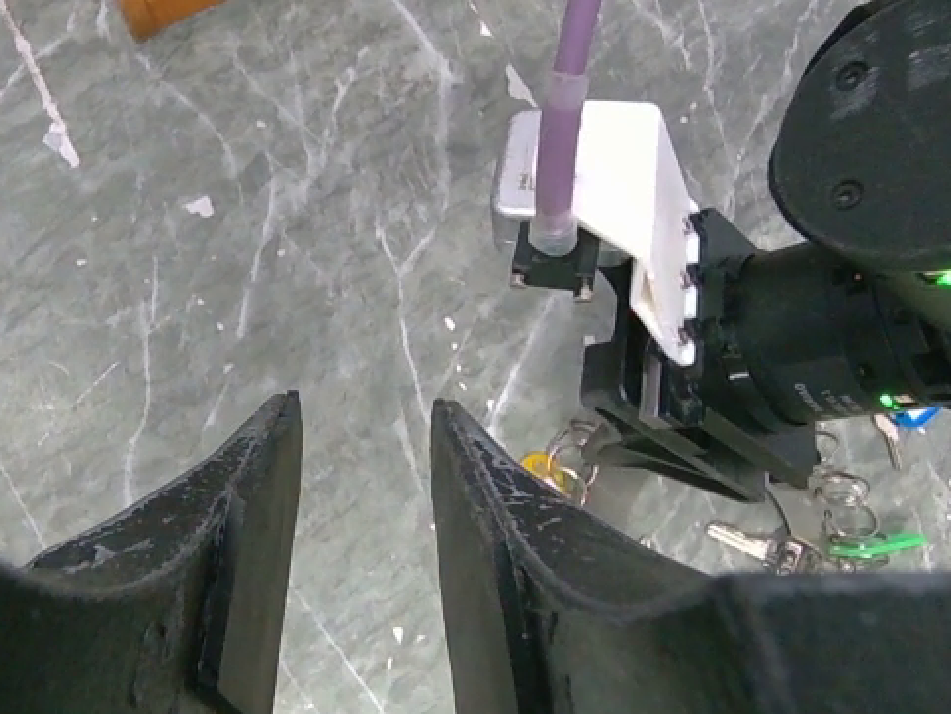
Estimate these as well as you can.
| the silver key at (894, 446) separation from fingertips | 35 centimeters. |
